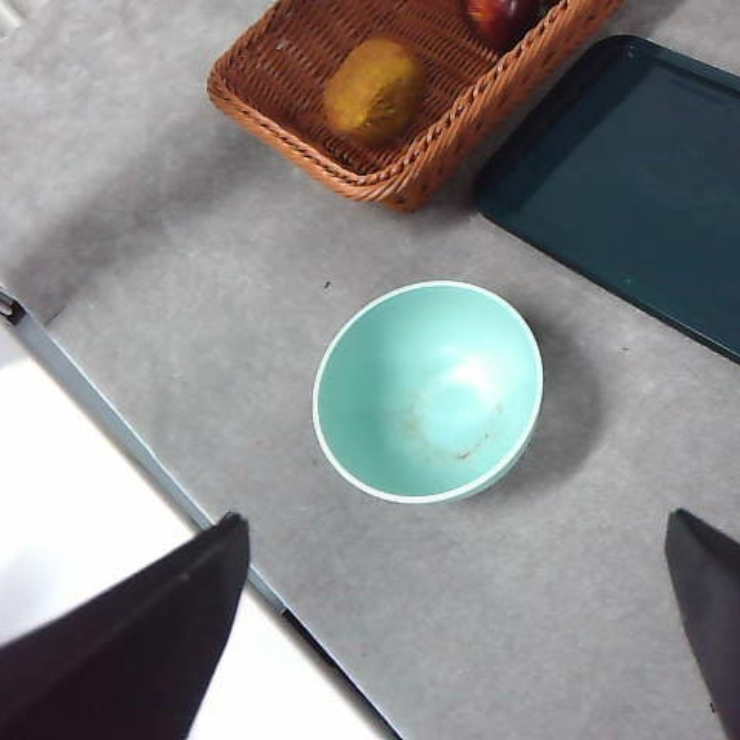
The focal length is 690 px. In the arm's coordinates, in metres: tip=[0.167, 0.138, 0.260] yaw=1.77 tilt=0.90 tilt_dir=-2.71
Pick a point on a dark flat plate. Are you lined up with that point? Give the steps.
Dark flat plate: at (723, 215)
Going straight down, the gripper lands at: (596, 668)
Gap right in the image ≈ 0.094 m
Gap up in the image ≈ 0.238 m
Image right, in the arm's axes = (cos(yaw), sin(yaw)) = (cos(1.77), sin(1.77)) = (-0.198, 0.980)
Image up, in the arm's axes = (-sin(yaw), cos(yaw)) = (-0.980, -0.198)
Move = gap right * image right + gap up * image up = 0.094 * (-0.198, 0.980) + 0.238 * (-0.980, -0.198) = (-0.252, 0.045) m
Target = tip + move = (0.167, 0.138) + (-0.252, 0.045) = (-0.085, 0.183) m
Distance to move = sqrt((-0.252)^2 + 0.045^2) = 0.256 m
Lined up (within 0.02 m)? 0.256 >= 0.02, so no
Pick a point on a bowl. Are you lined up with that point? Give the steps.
Bowl: at (427, 390)
Going straight down, the gripper lands at: (596, 668)
Gap right in the image ≈ -0.082 m
Gap up in the image ≈ 0.147 m
Image right, in the arm's axes = (cos(yaw), sin(yaw)) = (cos(1.77), sin(1.77)) = (-0.198, 0.980)
Image up, in the arm's axes = (-sin(yaw), cos(yaw)) = (-0.980, -0.198)
Move = gap right * image right + gap up * image up = -0.082 * (-0.198, 0.980) + 0.147 * (-0.980, -0.198) = (-0.128, -0.109) m
Target = tip + move = (0.167, 0.138) + (-0.128, -0.109) = (0.039, 0.029) m
Distance to move = sqrt((-0.128)^2 + (-0.109)^2) = 0.168 m
Lined up (within 0.02 m)? 0.168 >= 0.02, so no
